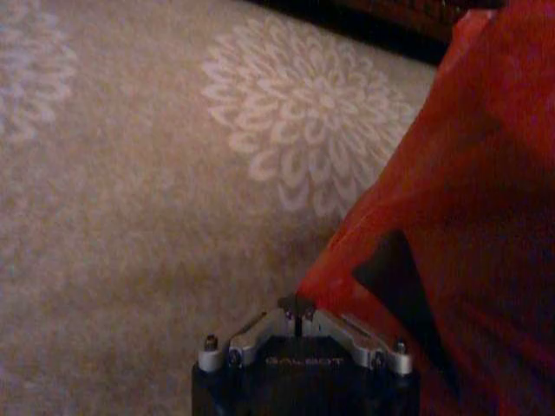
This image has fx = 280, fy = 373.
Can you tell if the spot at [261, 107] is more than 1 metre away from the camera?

no

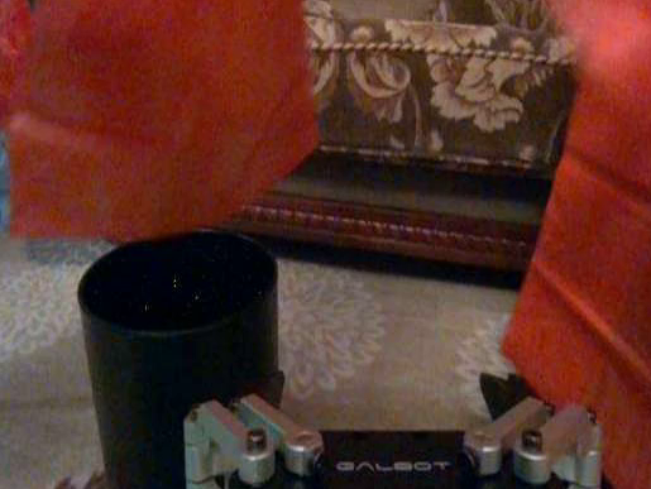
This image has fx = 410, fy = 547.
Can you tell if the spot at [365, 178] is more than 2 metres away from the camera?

no

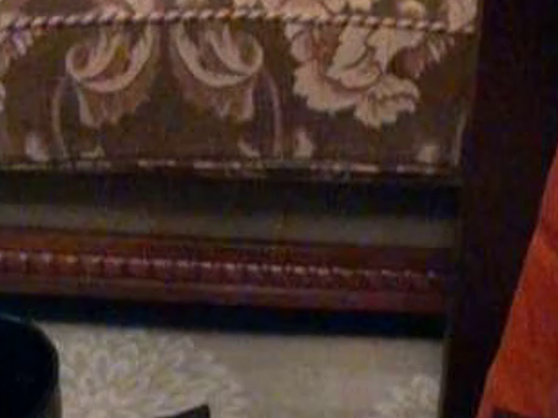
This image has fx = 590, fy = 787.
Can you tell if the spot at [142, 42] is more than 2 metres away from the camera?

no

